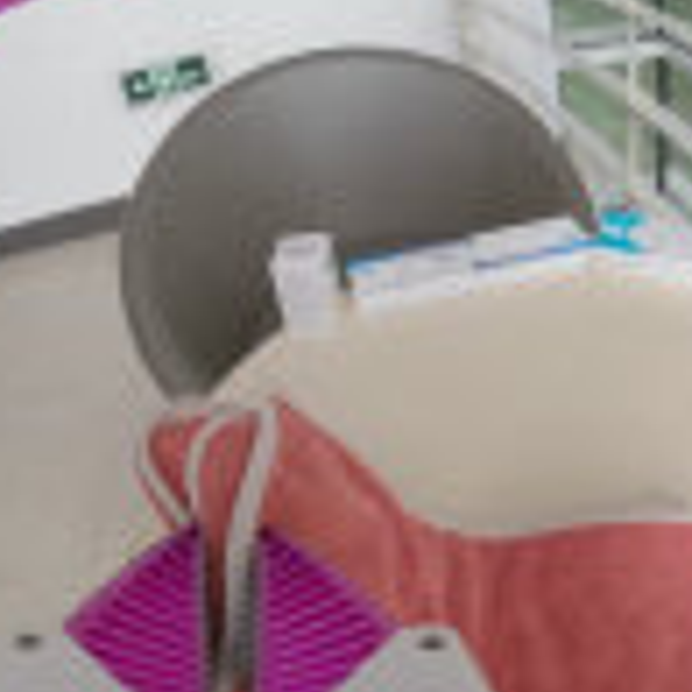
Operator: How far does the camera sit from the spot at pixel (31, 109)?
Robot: 211.7 centimeters
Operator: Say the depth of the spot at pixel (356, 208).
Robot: 110.9 centimeters
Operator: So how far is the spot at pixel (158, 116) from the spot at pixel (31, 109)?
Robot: 53.7 centimeters
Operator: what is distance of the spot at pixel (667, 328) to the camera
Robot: 45.4 centimeters
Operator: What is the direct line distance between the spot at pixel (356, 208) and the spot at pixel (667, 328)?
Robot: 73.8 centimeters
